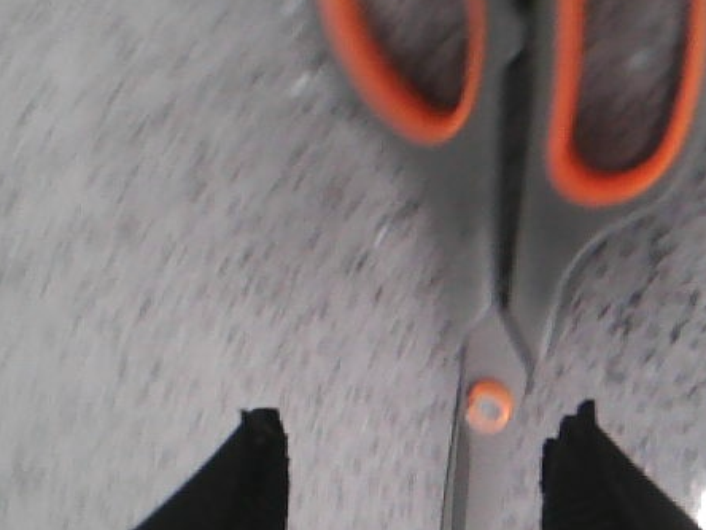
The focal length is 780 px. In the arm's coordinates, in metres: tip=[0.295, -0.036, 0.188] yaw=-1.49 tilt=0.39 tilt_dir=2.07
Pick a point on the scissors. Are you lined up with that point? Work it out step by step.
Scissors: at (522, 139)
Going straight down, the gripper lands at: (509, 290)
Error right in the image ~ -0.002 m
Error up in the image ~ 0.031 m
Image right, in the arm's axes = (cos(yaw), sin(yaw)) = (cos(-1.49), sin(-1.49)) = (0.081, -0.997)
Image up, in the arm's axes = (-sin(yaw), cos(yaw)) = (0.997, 0.081)
Move = error right * image right + error up * image up = -0.002 * (0.081, -0.997) + 0.031 * (0.997, 0.081) = (0.031, 0.005) m
Target = tip + move = (0.295, -0.036) + (0.031, 0.005) = (0.326, -0.031) m
Length of the move = sqrt(0.031**2 + 0.005**2) = 0.031 m
Lined up (within 0.02 m)? 0.031 >= 0.02, so no
